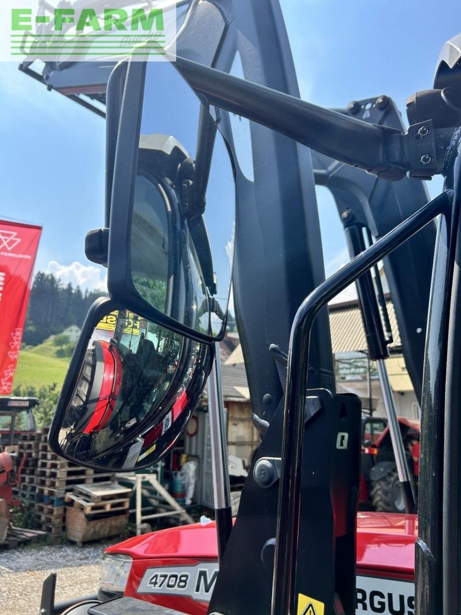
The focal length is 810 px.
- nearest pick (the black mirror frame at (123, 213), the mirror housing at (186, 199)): the black mirror frame
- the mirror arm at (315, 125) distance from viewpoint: 111.0 centimetres
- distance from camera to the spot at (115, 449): 121.9 centimetres
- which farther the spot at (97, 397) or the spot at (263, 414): the spot at (263, 414)
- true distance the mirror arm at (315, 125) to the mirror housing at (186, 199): 21.6 centimetres
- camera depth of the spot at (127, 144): 99.7 centimetres
